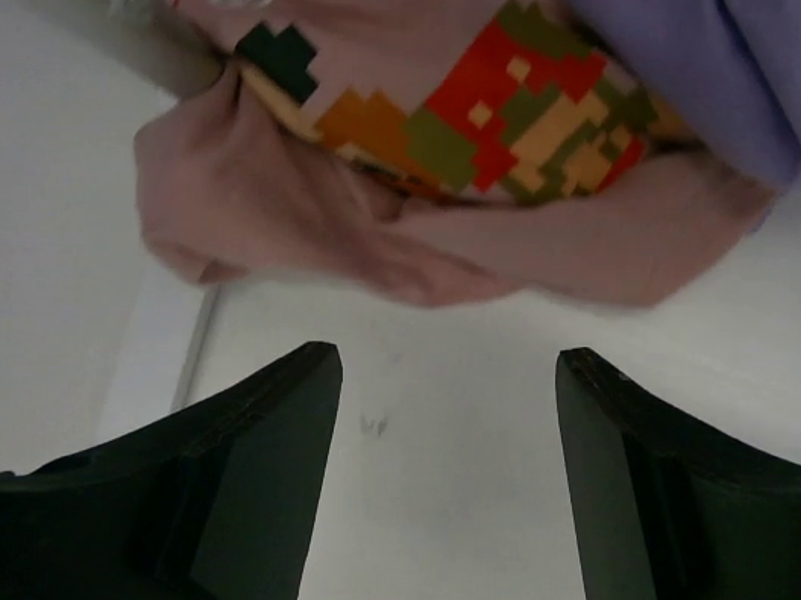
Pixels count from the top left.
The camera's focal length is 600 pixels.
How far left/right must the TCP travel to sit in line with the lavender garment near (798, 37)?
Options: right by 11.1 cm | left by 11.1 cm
right by 11.1 cm
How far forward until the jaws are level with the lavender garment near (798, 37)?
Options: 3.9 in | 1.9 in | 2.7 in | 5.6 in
3.9 in
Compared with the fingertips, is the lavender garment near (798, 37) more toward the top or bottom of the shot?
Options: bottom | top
top
